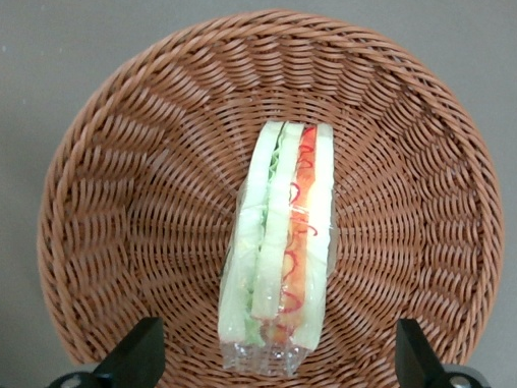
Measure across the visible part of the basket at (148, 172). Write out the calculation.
Physical size ≈ 28.9 cm
Opposite edges: (40, 225), (502, 222)
Apparent size = sqrt((502 - 40)^2 + (225 - 222)^2) = 462 px
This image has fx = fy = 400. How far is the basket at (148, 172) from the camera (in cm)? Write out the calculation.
Depth = focal length * physical size / apparent size = 400 * 28.9 / 462 = 25.0 cm
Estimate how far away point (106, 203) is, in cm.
26.0
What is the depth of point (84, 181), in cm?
24.2
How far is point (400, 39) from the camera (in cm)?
30.1
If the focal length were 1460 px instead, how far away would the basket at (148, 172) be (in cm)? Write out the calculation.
Depth = focal length * physical size / apparent size = 1460 * 28.9 / 462 = 91.3 cm
